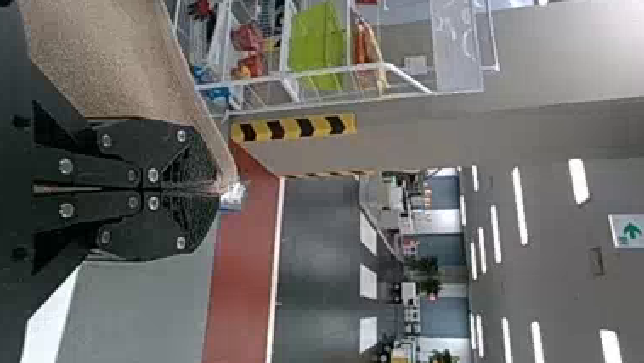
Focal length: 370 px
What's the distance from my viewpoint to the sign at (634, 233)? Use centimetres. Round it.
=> 234 cm
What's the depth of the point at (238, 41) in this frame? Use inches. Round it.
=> 66 in
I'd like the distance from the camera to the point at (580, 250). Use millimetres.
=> 3588 mm
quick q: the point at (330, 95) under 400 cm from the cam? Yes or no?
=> Yes
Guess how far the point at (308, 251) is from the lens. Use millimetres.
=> 3824 mm
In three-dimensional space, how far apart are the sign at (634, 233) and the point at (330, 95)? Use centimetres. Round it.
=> 228 cm
